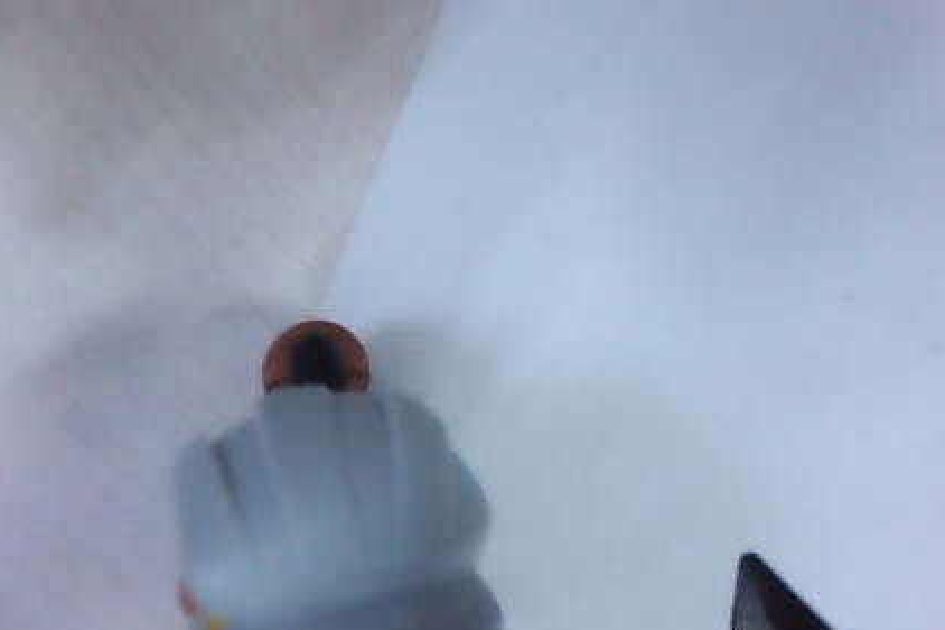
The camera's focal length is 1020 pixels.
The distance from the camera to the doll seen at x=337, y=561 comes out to 10 centimetres.
